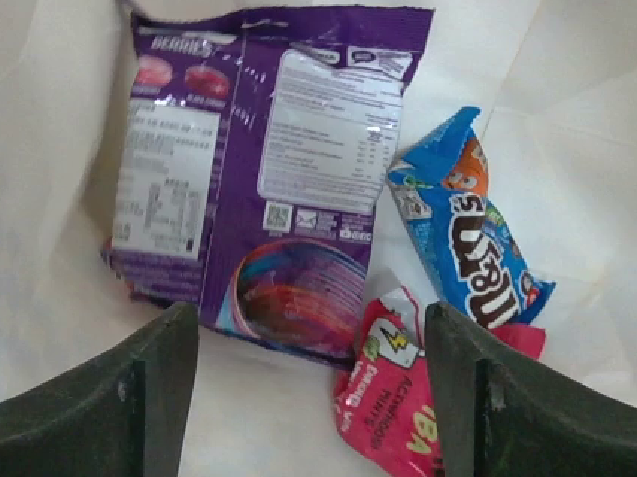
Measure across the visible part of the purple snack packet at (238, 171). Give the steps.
Physical size ≈ 13.8 cm
Endpoints: (203, 323), (276, 7)
Size in pixels = √((276 − 203)² + (323 − 7)²) = 324 px
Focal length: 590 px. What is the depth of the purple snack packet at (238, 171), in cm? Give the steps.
Depth = focal length × physical size ÷ size in pixels = 590 × 13.8 ÷ 324 = 25.1 cm
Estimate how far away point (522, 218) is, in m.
0.339
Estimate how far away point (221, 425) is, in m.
0.265
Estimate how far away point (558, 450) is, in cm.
6.9
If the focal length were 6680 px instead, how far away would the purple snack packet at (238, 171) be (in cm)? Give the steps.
Depth = focal length × physical size ÷ size in pixels = 6680 × 13.8 ÷ 324 = 284.5 cm
